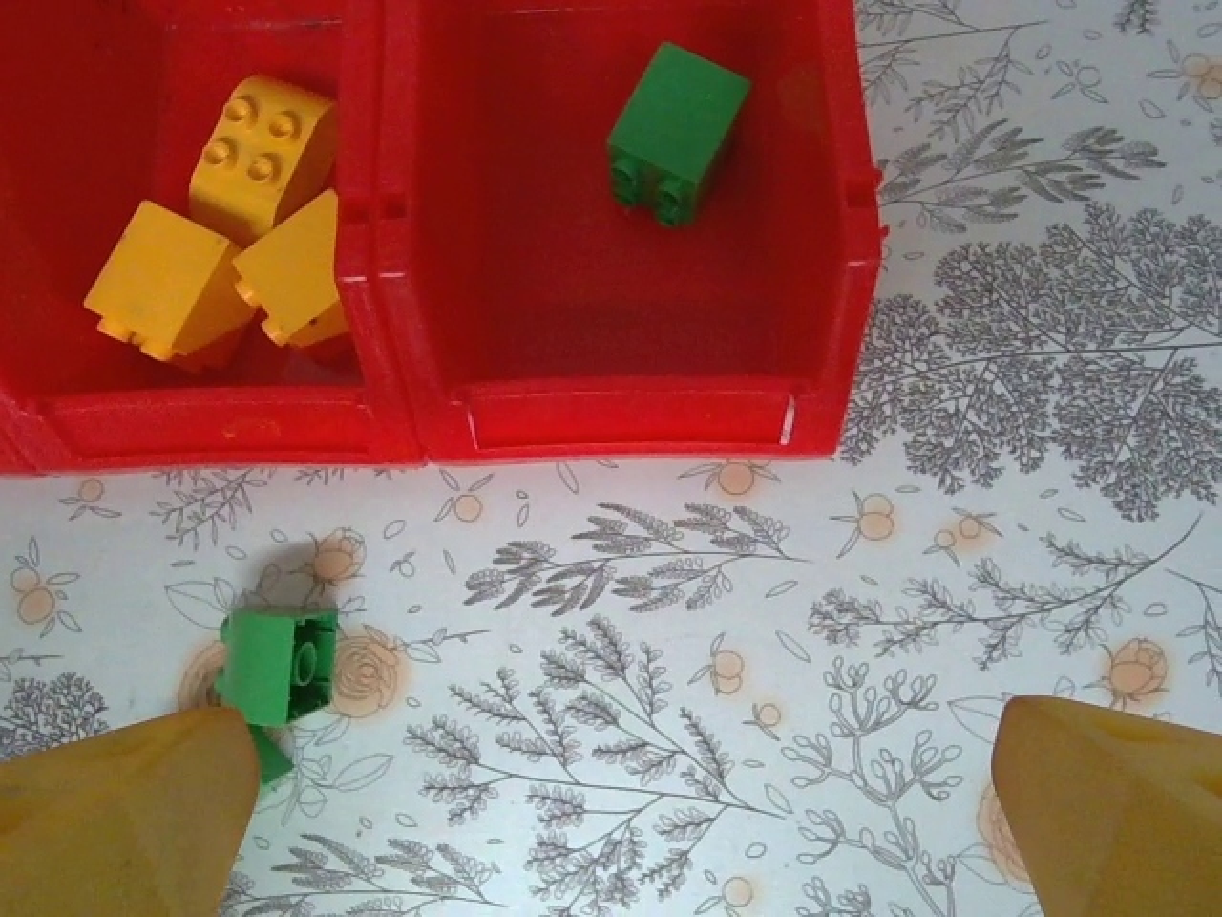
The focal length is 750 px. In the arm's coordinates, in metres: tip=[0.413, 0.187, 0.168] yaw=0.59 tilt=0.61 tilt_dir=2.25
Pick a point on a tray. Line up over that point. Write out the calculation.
Tray: pixel (631, 417)
Going straight down, the gripper lands at: (650, 648)
Gap right in the image: about -0.003 m
Gap up in the image: about 0.067 m
Image right, in the arm's axes = (cos(yaw), sin(yaw)) = (cos(0.59), sin(0.59)) = (0.831, 0.556)
Image up, in the arm's axes = (-sin(yaw), cos(yaw)) = (-0.556, 0.831)
Move = gap right * image right + gap up * image up = -0.003 * (0.831, 0.556) + 0.067 * (-0.556, 0.831) = (-0.040, 0.054) m
New position = tip + move = (0.413, 0.187) + (-0.040, 0.054) = (0.373, 0.241) m
Distance to move = sqrt((-0.040)^2 + 0.054^2) = 0.067 m
Lined up already (within 0.02 m)? 0.067 >= 0.02, so no
